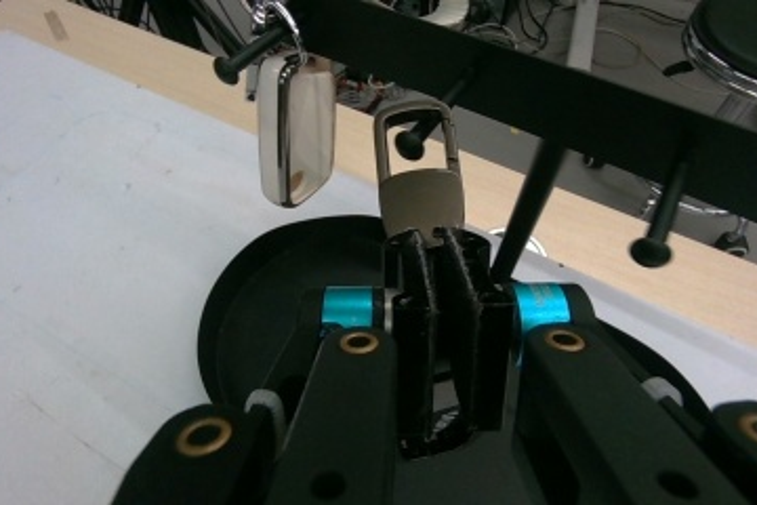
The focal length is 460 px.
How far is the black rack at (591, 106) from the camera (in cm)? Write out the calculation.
Actual size ≈ 2.3 cm
Edges: (554, 141), (580, 73)
Apparent size = √((580 − 554)² + (141 − 73)²) = 73 px
Depth = focal length × actual size / apparent size = 460 × 2.3 / 73 = 14.5 cm
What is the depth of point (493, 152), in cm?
123.1
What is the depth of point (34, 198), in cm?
35.3
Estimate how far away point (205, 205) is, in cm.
34.8
